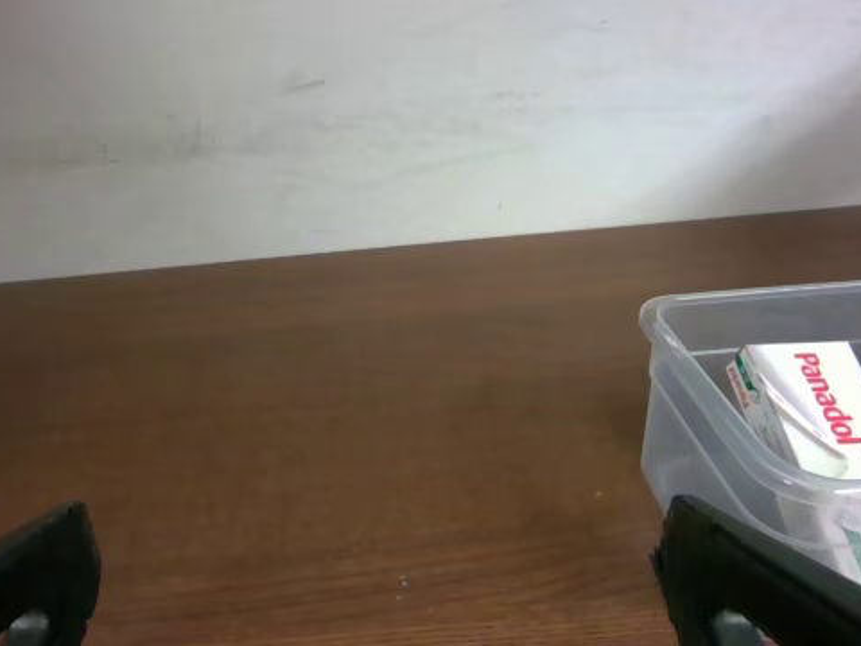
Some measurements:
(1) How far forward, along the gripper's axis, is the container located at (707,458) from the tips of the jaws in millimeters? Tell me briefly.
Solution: Close to 115 millimetres.
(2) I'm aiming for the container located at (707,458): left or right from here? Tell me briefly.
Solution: Hmm, right.
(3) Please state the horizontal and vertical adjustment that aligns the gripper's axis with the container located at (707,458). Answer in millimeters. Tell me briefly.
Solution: Move 131 millimetres right and 79 millimetres down.
